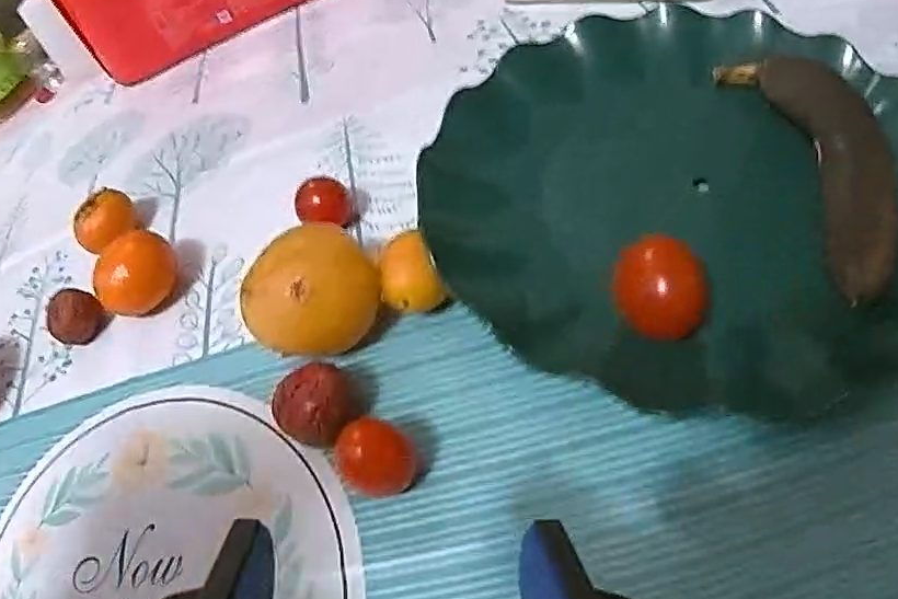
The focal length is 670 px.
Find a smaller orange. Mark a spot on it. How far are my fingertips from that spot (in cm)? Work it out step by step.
Where the fingertips would meet: pixel (400, 546), depth ≈ 12.9 cm
Smaller orange: pixel (411, 271), depth ≈ 25.4 cm
Ahead = object depth - fingertip depth = 25.4 - 12.9 = 12.5 cm
Right of the fingertips ≈ 0.5 cm
Down from the fingertips ≈ -7.1 cm
Total distance = √(ahead² + right² + down²) = √(12.5² + 0.5² + (-7.1)²) = 14.4 cm
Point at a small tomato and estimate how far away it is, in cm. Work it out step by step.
Position in the image: (378, 457)
Edge pixels: (343, 428), (405, 490)
Apparent size = √((405 - 343)² + (490 - 428)²) = 88 px
Real size ≈ 2.9 cm
Distance from the camera = focal length · real size / apparent size = 670 · 2.9 / 88 = 22.1 cm
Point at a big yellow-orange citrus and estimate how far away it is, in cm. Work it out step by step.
Position in the image: (310, 288)
Edge pixels: (263, 346), (362, 247)
Apparent size = √((362 - 263)² + (346 - 247)²) = 140 px
Real size ≈ 5.4 cm
Distance from the camera = focal length · real size / apparent size = 670 · 5.4 / 140 = 25.8 cm
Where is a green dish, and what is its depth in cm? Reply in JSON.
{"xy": [503, 220], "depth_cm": 27.2}
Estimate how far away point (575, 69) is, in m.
0.309
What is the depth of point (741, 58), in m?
0.284
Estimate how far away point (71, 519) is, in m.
0.274
